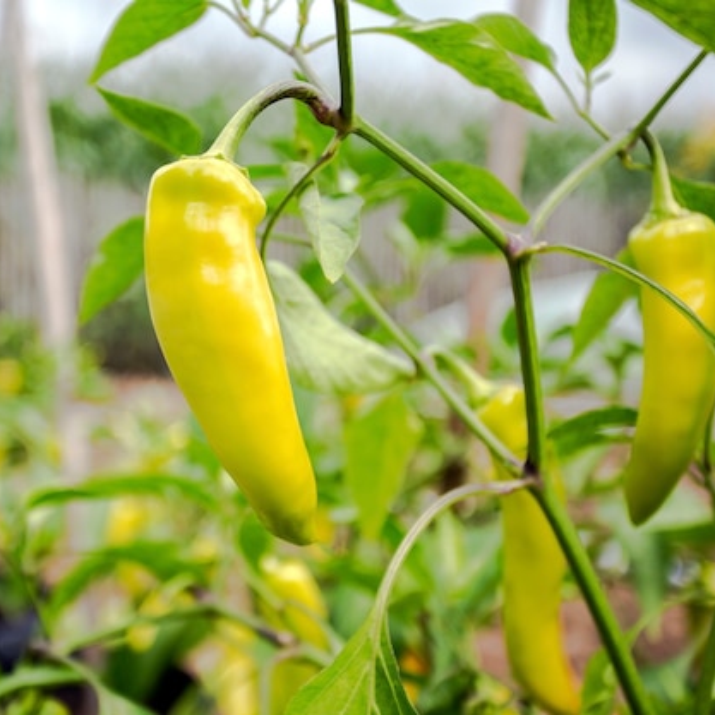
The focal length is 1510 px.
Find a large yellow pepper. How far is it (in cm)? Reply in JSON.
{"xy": [227, 335], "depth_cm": 45.3}
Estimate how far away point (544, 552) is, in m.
0.569
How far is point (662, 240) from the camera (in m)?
0.510
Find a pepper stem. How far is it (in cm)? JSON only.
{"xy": [261, 105], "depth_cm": 45.9}
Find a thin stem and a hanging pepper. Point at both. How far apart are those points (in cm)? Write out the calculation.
Thin stem: at (528, 357), depth ~ 47.8 cm
Hanging pepper: at (674, 342), depth ~ 50.3 cm
Gap across the image ~ 5.4 cm
Depth gap = 50.3 - 47.8 = 2.5 cm
Straight-line distance = sqrt(gap across the image**2 + depth gap**2) = sqrt(5.4**2 + 2.5**2) = 6.0 cm
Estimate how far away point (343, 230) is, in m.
0.459
